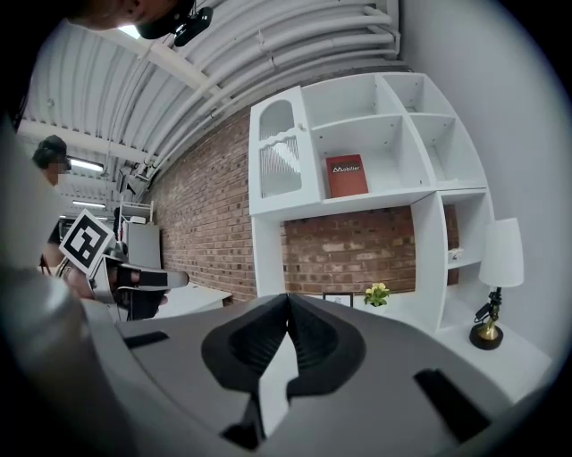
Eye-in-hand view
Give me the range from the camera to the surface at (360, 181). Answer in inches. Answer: 22.0 in or so.
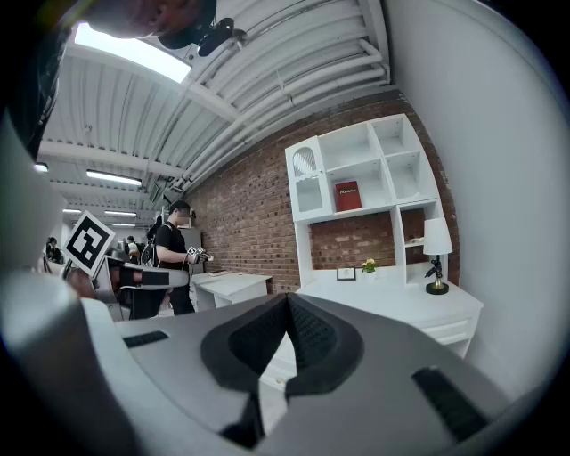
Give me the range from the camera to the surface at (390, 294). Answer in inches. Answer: 23.8 in or so.
